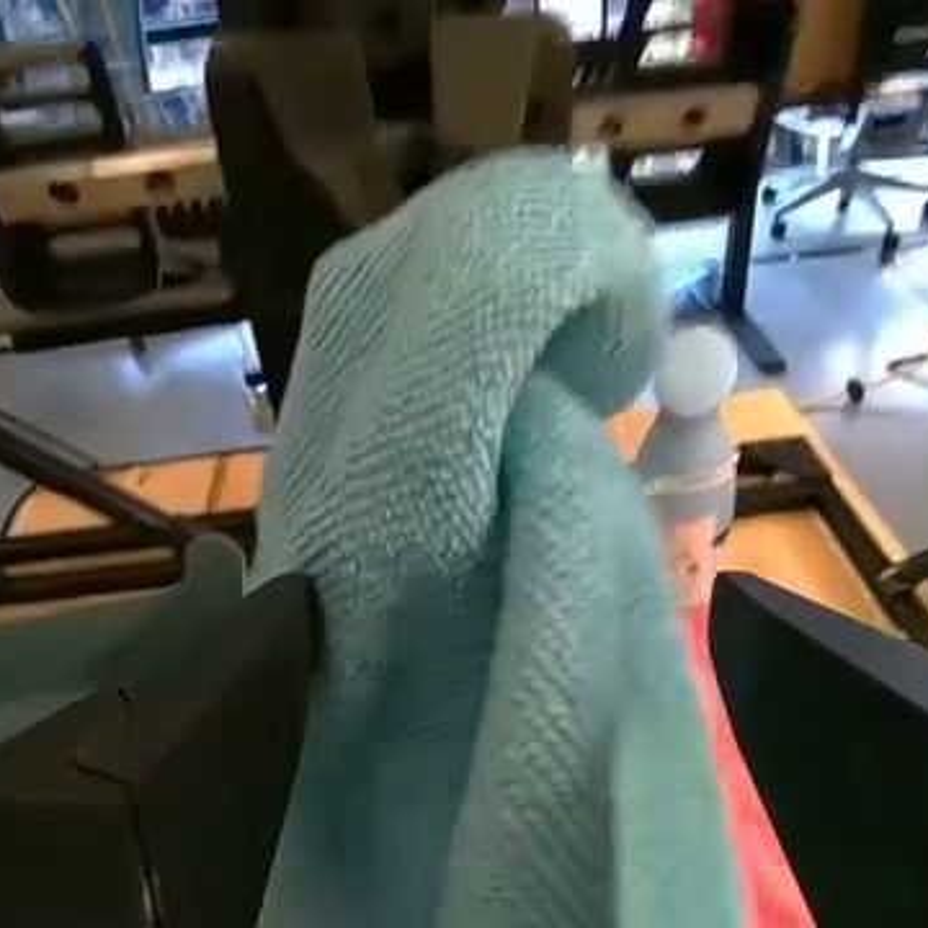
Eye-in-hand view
I need to move sideways to line up with the blue towel located at [480, 516], and the move is 0.6 centimeters left.
